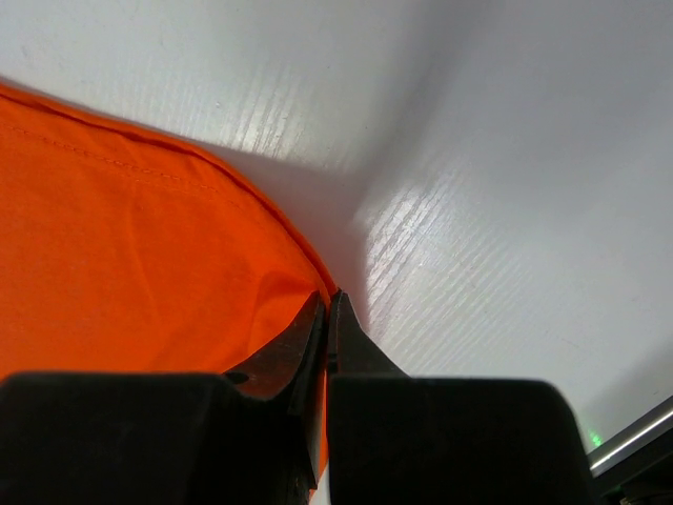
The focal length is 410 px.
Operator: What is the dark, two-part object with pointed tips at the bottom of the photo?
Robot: It is a gripper with two black fingers.
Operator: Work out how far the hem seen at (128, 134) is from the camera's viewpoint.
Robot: 15.5cm
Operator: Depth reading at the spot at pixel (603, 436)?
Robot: 23.0cm
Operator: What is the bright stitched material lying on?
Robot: The orange fabric is lying on a shiny white surface.
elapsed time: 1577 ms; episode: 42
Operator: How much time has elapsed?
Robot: The elapsed time is 1577 ms.
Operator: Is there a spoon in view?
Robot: No, there isn't.
